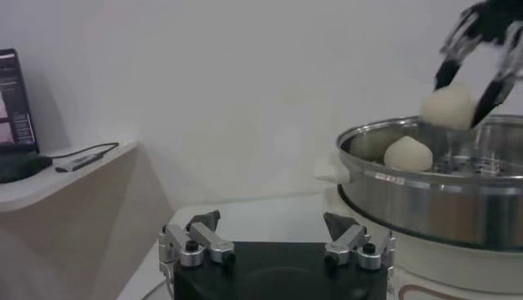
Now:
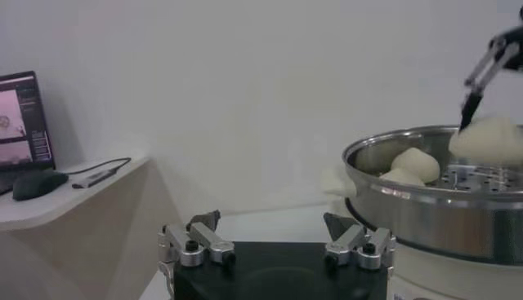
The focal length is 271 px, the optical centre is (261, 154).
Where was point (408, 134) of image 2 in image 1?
[402, 123]
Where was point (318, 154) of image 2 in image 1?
[311, 143]
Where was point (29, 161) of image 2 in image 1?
[11, 143]
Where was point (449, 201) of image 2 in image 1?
[442, 187]
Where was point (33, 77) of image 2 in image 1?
[15, 55]
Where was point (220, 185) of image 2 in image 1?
[211, 172]
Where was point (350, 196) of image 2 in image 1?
[342, 182]
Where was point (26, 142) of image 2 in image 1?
[7, 124]
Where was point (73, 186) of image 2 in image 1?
[56, 169]
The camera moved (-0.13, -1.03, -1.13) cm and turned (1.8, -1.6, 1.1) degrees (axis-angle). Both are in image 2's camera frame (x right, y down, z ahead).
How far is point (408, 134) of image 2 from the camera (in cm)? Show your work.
Same point in image 1: (402, 123)
Lens distortion: small
Without the rotation = (402, 123) rotated by (-1.8, 1.6, -1.1) degrees = (411, 128)
Parallax in y = 128 − 134 = -6 px, too small to triangulate
Depth by eye ≈ 48.2 cm
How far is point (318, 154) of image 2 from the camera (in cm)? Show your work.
Same point in image 1: (311, 143)
Lens distortion: small
Without the rotation = (311, 143) rotated by (-1.8, 1.6, -1.1) degrees = (319, 150)
Parallax in y = 150 − 154 = -4 px, too small to triangulate
Depth by eye ≈ 67.7 cm
